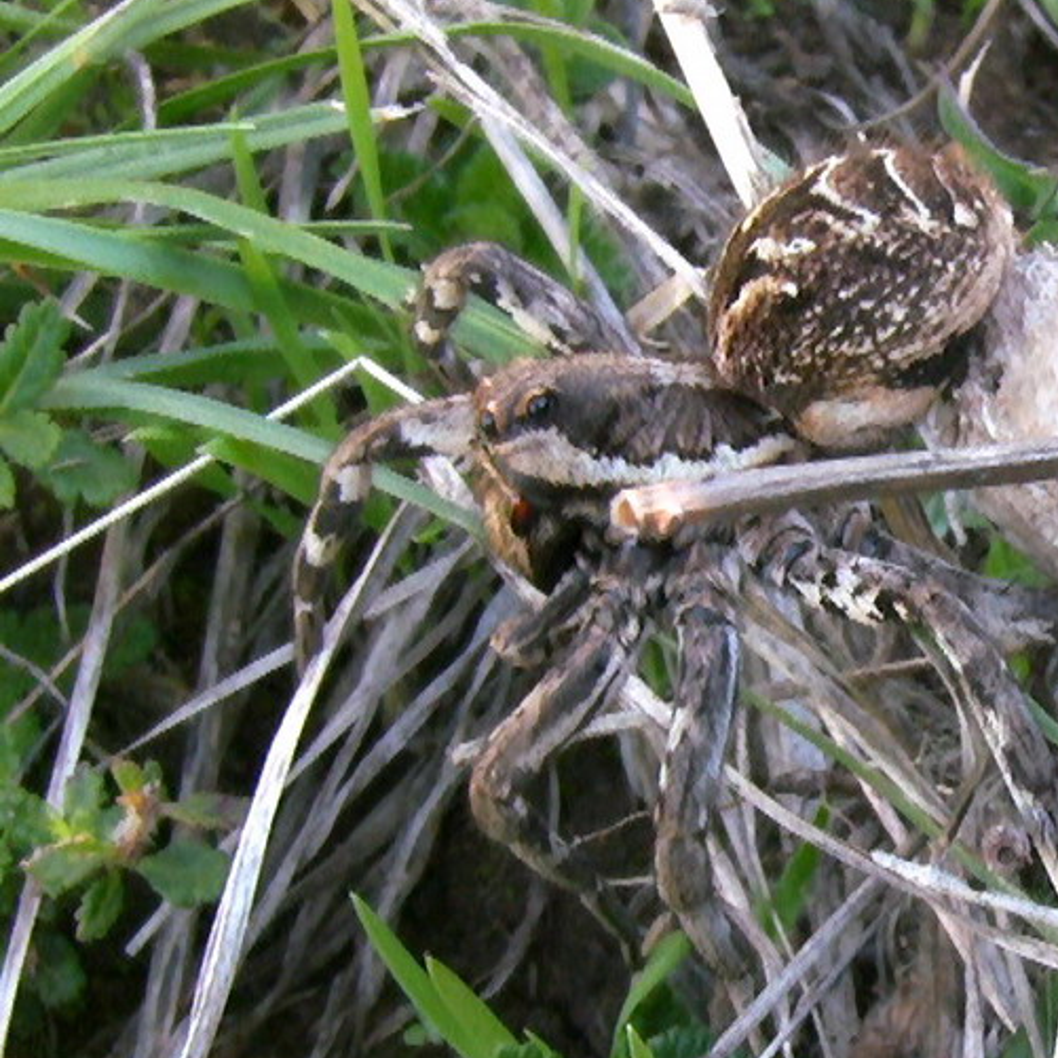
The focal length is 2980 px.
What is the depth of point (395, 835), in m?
0.142
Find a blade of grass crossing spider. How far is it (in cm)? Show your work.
Pixel: (229, 425)
Edges: (64, 379), (474, 518)
Size in the image = sqrt((474 - 64)**2 + (518 - 379)**2) = 433 px
Real size ~ 2.0 cm
Depth = focal length * real size / size in the image = 2980 * 2.0 / 433 = 13.8 cm
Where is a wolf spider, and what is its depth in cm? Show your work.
Pixel: (643, 419)
Edges: (503, 843), (928, 153)
Size in the image = sqrt((928 - 503)**2 + (843 - 153)**2) = 810 px
Real size ~ 3.6 cm
Depth = focal length * real size / size in the image = 2980 * 3.6 / 810 = 13.2 cm
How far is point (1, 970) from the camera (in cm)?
13.2
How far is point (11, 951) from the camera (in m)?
0.131
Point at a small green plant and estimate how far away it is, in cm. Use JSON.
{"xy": [119, 843], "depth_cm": 13.1}
